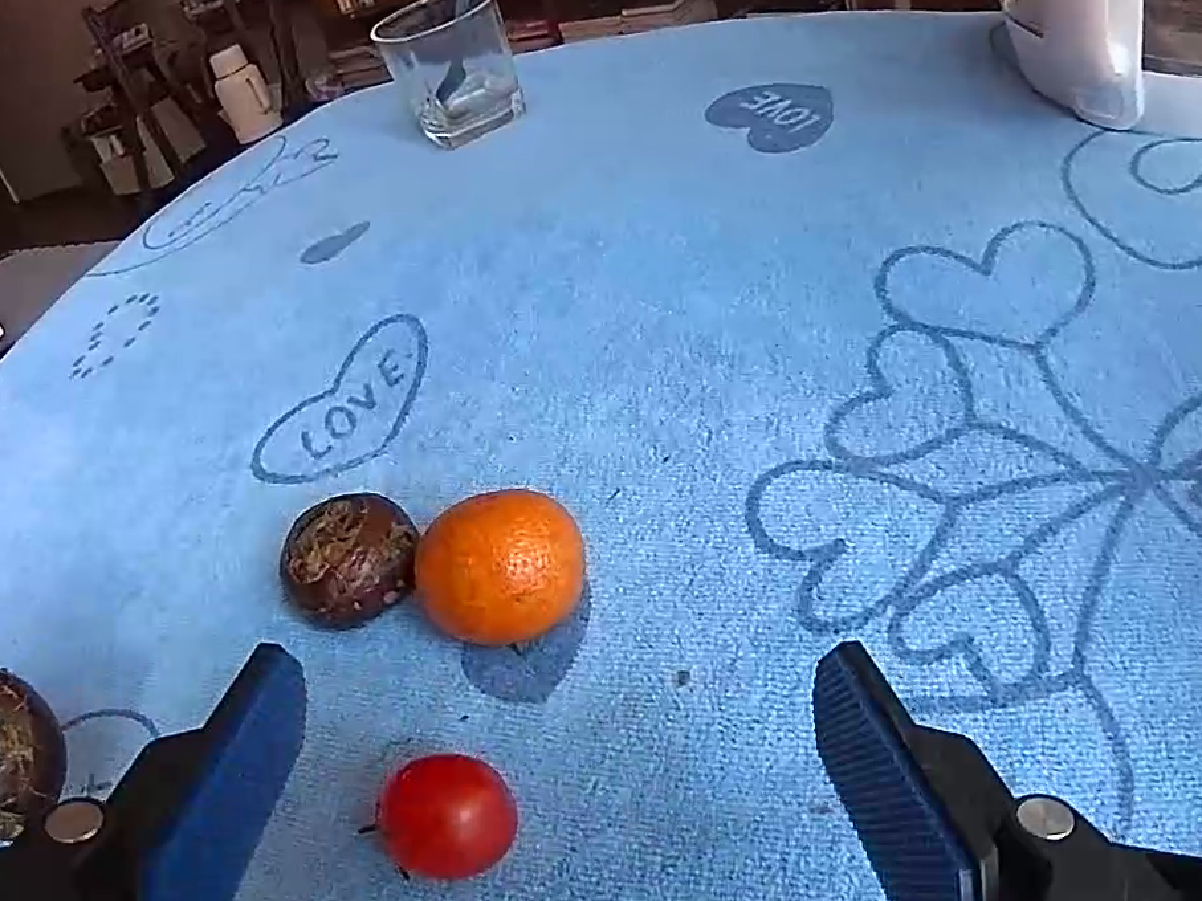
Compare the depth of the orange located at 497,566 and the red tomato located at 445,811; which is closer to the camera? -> The red tomato.
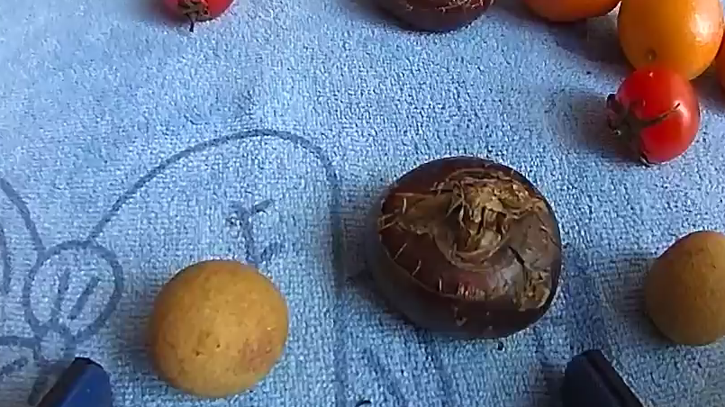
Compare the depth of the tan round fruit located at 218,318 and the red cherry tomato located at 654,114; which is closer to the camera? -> The tan round fruit.
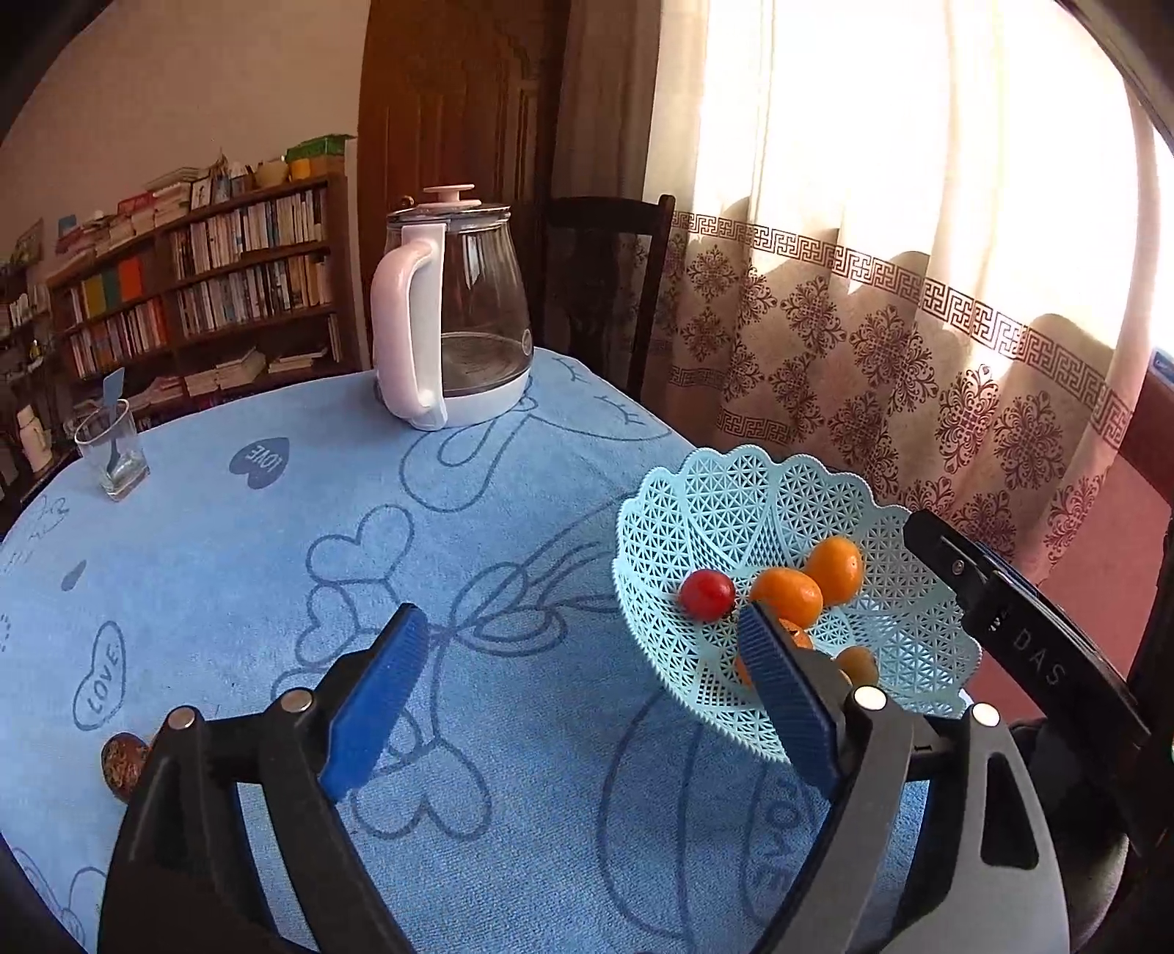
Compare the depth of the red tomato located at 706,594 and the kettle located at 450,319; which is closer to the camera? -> The red tomato.
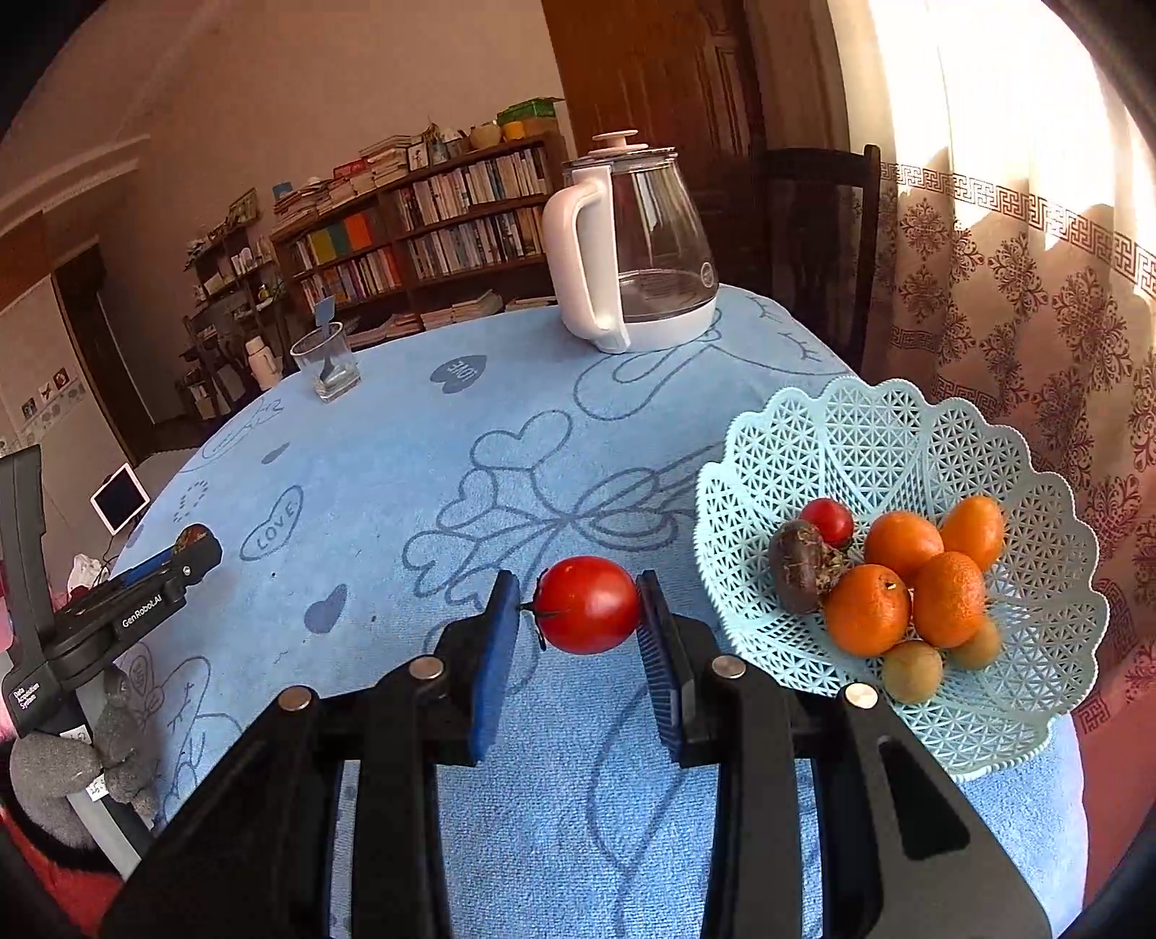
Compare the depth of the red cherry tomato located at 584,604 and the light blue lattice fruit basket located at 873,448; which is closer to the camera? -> The red cherry tomato.
